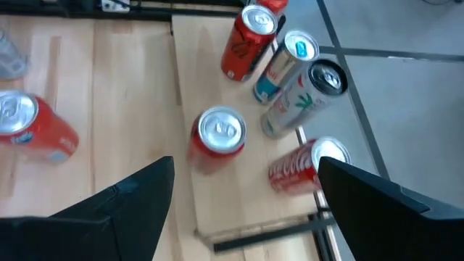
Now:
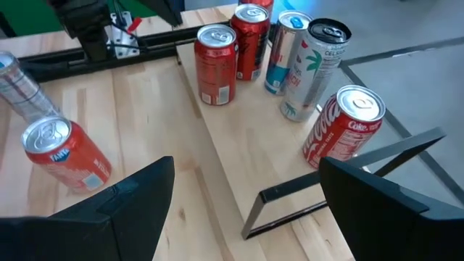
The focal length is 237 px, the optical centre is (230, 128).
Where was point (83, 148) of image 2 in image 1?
[50, 129]
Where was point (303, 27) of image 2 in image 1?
[306, 57]
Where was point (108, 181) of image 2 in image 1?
[73, 154]
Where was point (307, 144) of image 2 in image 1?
[274, 169]
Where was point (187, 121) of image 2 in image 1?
[166, 105]
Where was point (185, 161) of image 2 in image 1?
[156, 149]
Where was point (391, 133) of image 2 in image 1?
[358, 133]
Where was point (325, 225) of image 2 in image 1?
hidden
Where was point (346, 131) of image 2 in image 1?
[309, 180]
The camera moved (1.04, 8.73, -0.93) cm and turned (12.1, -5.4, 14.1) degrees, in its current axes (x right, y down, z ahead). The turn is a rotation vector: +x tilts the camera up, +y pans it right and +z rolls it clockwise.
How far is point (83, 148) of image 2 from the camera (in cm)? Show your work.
Same point in image 1: (50, 129)
Lens distortion: small
Without the rotation = (50, 129) rotated by (-12.1, 5.4, -14.1) degrees = (88, 218)
Disparity in y = 218 − 148 = 70 px
Pixels from centre = 218 − 128 = 90 px
Depth = (focal length × move down − pixels from centre × move ahead) / disparity = (237 × 8.73 − 90 × (-0.93)) / 70 = (2069.01 − (-83.7)) / 70 = 2152.71 / 70 = 30.8 cm
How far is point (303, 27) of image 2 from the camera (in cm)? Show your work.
Same point in image 1: (306, 57)
Lens distortion: small
Without the rotation = (306, 57) rotated by (-12.1, 5.4, -14.1) degrees = (313, 89)
Disparity in y = 89 − 27 = 62 px
Pixels from centre = 89 − 128 = -39 px
Depth = (focal length × move down − pixels from centre × move ahead) / disparity = (237 × 8.73 − (-39) × (-0.93)) / 62 = (2069.01 − 36.27) / 62 = 2032.74 / 62 = 32.8 cm
